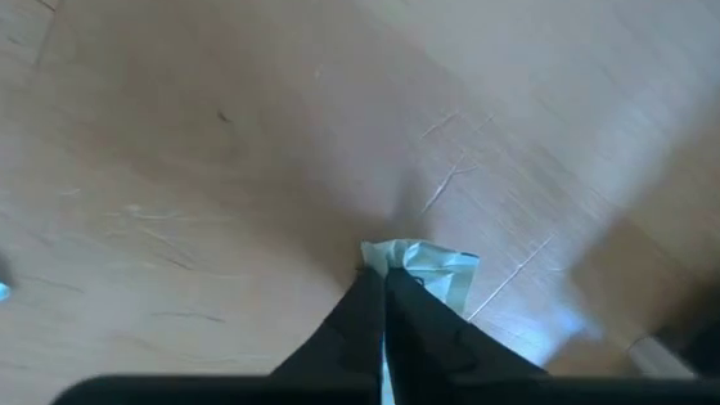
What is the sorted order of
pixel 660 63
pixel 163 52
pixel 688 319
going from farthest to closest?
pixel 688 319
pixel 660 63
pixel 163 52

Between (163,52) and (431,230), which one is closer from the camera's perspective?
(163,52)

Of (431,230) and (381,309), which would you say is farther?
(431,230)

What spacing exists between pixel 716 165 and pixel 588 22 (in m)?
0.06

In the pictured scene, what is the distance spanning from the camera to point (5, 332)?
91 millimetres

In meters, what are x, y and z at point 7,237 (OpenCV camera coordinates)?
(-0.073, 0.007, 0.081)

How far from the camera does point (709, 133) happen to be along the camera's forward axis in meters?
0.10

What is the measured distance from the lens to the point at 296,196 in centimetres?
9.1

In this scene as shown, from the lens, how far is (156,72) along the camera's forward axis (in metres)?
0.07

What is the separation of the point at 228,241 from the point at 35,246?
0.129 feet

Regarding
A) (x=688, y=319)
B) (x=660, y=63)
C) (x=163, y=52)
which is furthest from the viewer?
(x=688, y=319)

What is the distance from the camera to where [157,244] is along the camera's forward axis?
0.09m

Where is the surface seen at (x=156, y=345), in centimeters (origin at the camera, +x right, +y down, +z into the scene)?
(-5.1, 3.6, 10.1)

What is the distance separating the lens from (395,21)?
7.9cm

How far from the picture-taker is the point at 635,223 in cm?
11.4

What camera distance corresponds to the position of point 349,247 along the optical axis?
10.0cm

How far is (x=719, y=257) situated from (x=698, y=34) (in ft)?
0.23

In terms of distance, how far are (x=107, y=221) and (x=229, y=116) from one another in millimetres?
35

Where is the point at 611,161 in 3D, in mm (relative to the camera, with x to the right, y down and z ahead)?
(61, -10, 104)

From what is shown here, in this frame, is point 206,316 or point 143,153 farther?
point 206,316

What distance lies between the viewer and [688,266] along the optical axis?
0.13m

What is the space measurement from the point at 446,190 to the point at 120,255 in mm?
75

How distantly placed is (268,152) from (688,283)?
0.13 meters
